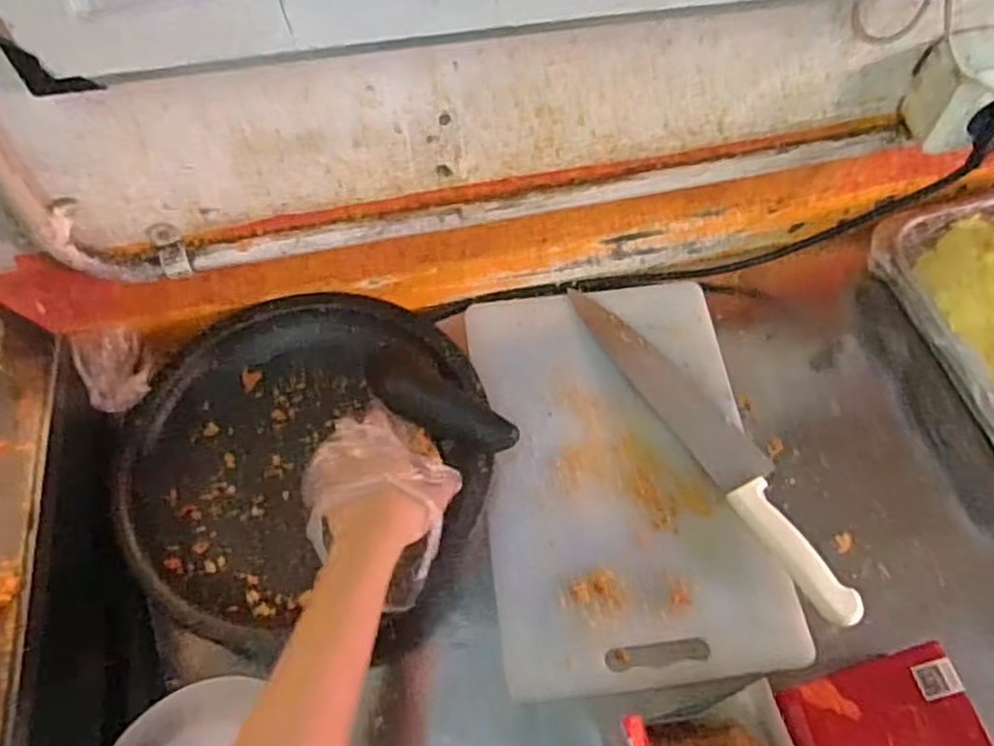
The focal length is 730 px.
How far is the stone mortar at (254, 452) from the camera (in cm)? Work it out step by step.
Opposite edges: (113, 473), (491, 473)
True span across the view ≈ 30.8 cm
Span in pixels = 491 − 113 = 378 px
Depth = focal length × true span ÷ span in pixels = 730 × 30.8 ÷ 378 = 59.5 cm
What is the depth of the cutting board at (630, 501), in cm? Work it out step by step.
Opposite edges: (619, 290), (662, 687)
True span across the view ≈ 33.9 cm
Span in pixels = √((662 − 619)² + (687 − 290)²) = 399 px
Depth = focal length × true span ÷ span in pixels = 730 × 33.9 ÷ 399 = 62.0 cm
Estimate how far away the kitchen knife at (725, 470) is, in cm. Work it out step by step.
Opposite edges: (579, 290), (856, 624)
True span across the view ≈ 36.9 cm
Span in pixels = √((856 − 579)² + (624 − 290)²) = 434 px
Depth = focal length × true span ÷ span in pixels = 730 × 36.9 ÷ 434 = 62.1 cm
